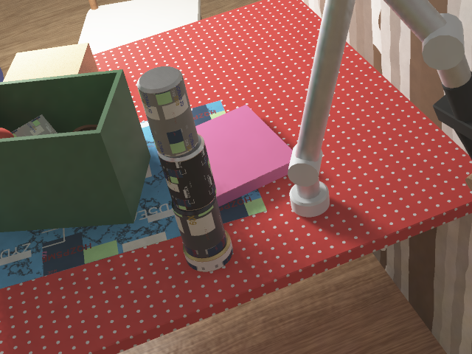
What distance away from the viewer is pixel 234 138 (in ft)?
4.56

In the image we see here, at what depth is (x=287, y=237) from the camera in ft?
3.92

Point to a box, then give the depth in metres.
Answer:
(243, 153), 1.348 metres

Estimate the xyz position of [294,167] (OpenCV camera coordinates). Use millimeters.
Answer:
(101, -17, 1152)

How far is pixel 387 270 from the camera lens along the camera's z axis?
1958 mm

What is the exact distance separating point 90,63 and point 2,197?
53.1cm

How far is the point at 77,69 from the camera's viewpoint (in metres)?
1.59

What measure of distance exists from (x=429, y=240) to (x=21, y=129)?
0.95 m

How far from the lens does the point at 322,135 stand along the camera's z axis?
111.8 cm

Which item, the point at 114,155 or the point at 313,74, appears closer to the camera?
the point at 313,74

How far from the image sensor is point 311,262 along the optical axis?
44.96 inches

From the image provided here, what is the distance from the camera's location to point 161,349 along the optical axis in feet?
6.22

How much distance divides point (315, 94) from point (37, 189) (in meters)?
0.55

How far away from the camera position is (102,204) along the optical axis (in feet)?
4.13

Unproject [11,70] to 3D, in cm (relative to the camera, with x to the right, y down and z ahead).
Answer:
(-54.8, -26.0, 164.0)

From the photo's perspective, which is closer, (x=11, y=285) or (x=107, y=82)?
(x=11, y=285)

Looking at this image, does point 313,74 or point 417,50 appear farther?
point 417,50

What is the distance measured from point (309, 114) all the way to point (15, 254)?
62.1 centimetres
